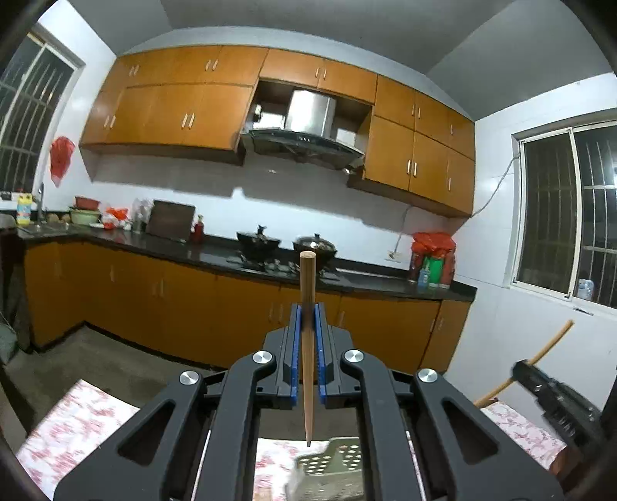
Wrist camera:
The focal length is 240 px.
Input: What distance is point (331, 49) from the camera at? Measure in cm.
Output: 147.6
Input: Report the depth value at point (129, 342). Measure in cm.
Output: 128.9
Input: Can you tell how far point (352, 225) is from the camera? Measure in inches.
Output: 78.4
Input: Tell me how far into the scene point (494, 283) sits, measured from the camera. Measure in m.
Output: 1.405
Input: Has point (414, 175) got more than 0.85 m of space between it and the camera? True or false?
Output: true
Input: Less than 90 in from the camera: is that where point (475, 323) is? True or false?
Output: true
